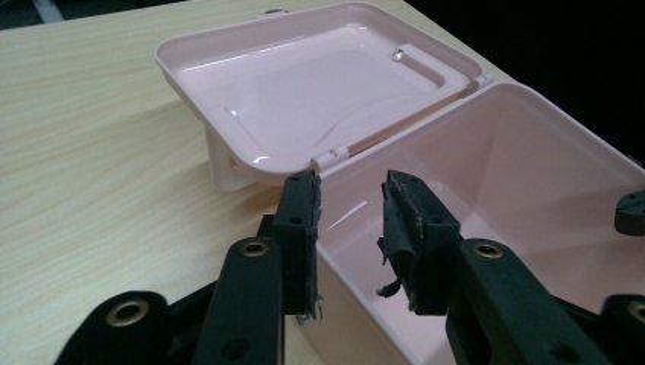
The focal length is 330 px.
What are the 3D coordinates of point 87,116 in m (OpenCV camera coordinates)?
(-0.222, -0.063, 0.310)

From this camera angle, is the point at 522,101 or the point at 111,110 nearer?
the point at 522,101

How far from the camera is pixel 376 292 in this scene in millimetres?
264

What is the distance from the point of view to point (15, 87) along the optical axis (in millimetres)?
313

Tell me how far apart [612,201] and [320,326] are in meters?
0.224

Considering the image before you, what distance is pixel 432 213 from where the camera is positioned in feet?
0.273

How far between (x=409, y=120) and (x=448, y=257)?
0.154 m

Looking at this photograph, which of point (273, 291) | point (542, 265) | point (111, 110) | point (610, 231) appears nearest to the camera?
point (273, 291)

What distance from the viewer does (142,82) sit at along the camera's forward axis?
34.8 cm

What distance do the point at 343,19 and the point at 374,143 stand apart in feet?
0.631

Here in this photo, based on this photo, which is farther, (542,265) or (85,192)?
(542,265)

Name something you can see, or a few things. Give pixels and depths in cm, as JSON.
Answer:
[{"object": "lid", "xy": [305, 92], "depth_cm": 26.0}, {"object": "box wall", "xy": [533, 152], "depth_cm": 26.2}]

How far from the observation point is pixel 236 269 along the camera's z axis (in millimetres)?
67

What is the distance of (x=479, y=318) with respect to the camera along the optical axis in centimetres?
6.2

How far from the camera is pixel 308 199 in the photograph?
0.300ft

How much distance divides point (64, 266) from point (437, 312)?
0.260m

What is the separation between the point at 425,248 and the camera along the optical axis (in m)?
0.079

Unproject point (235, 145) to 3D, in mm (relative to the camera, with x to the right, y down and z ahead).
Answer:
(-49, -21, 185)
